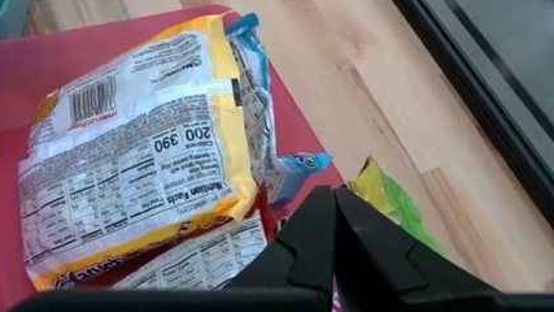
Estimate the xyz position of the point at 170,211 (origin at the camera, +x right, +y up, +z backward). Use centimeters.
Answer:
(-4.8, -2.5, -19.4)

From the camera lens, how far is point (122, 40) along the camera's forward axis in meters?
0.255

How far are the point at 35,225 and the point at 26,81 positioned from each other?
0.312ft

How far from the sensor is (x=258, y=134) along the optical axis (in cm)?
21.9

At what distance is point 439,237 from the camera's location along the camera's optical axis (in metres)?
0.324

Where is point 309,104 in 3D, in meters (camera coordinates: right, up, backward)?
(0.027, 0.043, -0.349)

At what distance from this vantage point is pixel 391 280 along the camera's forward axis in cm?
6.2

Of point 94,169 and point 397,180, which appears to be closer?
point 94,169

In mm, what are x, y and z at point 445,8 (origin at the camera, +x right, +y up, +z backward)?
(845, 737, -2048)

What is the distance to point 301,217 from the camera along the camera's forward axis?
0.278ft

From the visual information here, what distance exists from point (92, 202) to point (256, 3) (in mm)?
255

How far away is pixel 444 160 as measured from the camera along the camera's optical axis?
361 mm

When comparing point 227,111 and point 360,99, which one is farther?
point 360,99

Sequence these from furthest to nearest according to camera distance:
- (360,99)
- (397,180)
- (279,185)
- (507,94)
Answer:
(507,94) > (360,99) > (397,180) > (279,185)

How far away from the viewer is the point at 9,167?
0.262 m

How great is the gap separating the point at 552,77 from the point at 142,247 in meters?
2.344

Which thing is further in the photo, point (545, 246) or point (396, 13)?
point (396, 13)

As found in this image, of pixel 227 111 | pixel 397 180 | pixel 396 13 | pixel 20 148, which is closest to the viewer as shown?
pixel 227 111

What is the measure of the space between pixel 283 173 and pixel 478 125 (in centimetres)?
25.3

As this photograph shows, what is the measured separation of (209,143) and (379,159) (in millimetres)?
186

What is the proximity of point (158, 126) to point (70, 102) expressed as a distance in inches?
2.71

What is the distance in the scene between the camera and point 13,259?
0.789 feet

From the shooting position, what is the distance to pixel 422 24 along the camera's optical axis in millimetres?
425
